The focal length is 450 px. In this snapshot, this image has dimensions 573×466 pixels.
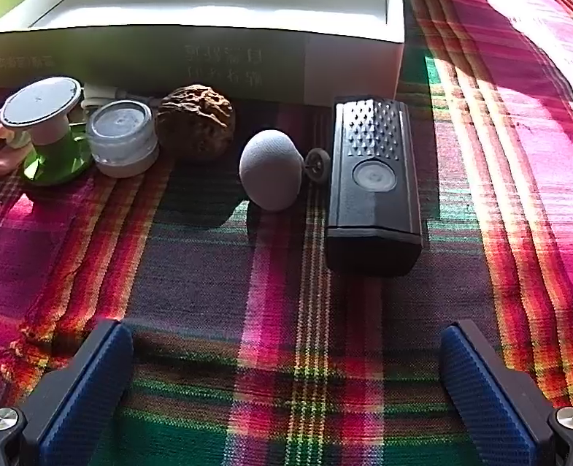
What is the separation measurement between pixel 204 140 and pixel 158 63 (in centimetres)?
5.6

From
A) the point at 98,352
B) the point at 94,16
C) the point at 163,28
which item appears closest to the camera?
the point at 98,352

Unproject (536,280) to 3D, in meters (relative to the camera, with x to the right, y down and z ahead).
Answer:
(0.083, 0.017, 0.133)

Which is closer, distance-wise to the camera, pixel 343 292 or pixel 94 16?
pixel 343 292

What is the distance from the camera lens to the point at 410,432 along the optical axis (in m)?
0.106

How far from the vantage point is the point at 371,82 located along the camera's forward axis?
0.561 ft

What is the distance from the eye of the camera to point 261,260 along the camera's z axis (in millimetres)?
141

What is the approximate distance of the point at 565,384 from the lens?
110mm

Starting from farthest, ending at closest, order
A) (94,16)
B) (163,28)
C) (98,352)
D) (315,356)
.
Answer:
(94,16), (163,28), (315,356), (98,352)

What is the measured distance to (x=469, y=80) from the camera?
0.669ft

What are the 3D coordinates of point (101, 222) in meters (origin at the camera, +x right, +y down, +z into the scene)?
(-0.065, -0.003, 0.150)

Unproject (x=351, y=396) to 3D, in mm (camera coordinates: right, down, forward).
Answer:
(17, 43, 113)

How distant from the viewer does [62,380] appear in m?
0.084

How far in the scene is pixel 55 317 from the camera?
0.410 ft

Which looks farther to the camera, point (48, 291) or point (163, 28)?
point (163, 28)

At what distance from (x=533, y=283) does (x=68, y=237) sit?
0.522ft

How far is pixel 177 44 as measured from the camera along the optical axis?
17.3 centimetres

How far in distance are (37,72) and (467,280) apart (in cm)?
21.3

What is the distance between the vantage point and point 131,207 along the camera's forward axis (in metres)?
0.154

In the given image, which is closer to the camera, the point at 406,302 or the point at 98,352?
the point at 98,352

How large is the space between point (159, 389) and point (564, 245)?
143mm

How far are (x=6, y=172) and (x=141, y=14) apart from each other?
142 millimetres

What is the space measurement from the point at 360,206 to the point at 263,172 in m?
0.034
